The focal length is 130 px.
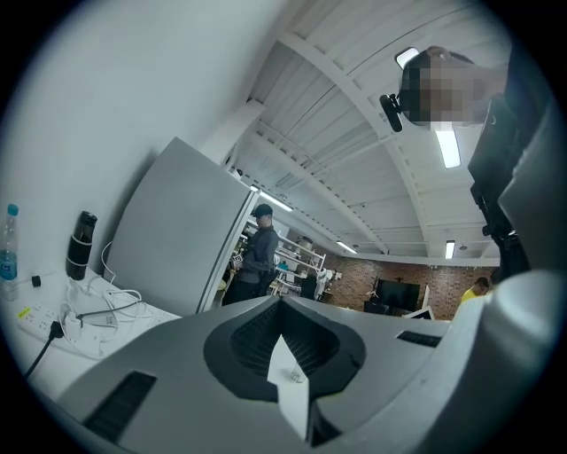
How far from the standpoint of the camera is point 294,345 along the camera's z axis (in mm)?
79

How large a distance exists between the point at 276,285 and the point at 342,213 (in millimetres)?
2144

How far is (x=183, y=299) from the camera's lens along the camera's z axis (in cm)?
52.3

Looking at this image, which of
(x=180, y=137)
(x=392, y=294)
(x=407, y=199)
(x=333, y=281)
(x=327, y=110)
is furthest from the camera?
(x=333, y=281)

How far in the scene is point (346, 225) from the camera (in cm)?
385.3

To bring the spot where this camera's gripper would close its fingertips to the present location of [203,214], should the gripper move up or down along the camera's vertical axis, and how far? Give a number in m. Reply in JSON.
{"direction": "up", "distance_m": 0.110}

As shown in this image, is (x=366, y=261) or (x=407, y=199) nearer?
(x=407, y=199)

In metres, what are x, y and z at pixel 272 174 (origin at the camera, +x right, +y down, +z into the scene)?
(-0.261, -1.184, 2.963)

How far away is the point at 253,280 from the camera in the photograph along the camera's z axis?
49.83 inches

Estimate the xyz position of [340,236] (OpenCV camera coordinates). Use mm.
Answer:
(2022, 373, 4579)

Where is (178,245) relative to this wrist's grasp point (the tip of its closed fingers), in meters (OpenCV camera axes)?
(-0.492, 0.036, 0.415)

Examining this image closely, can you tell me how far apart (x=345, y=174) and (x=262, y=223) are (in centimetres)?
176.4

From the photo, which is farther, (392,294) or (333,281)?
(333,281)

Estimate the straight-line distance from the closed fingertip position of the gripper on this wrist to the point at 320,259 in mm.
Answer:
4522

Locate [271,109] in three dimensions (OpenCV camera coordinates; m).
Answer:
(-0.170, -1.617, 1.524)

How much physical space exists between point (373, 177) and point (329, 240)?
3.09 metres

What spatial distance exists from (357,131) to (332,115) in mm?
379

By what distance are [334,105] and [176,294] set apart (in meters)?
2.19

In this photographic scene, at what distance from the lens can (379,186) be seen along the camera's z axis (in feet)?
6.77

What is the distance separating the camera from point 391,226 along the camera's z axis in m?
2.95

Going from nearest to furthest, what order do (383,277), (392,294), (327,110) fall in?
(327,110)
(392,294)
(383,277)

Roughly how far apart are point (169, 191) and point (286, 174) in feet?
8.37

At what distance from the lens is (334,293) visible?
474.3cm

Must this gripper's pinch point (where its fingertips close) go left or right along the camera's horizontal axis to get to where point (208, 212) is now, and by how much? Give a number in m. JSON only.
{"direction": "left", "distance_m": 0.378}

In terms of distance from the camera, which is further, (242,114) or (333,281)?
(333,281)

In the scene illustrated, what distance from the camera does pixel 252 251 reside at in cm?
136.6

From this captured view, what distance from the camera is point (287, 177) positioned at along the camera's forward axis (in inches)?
113.72
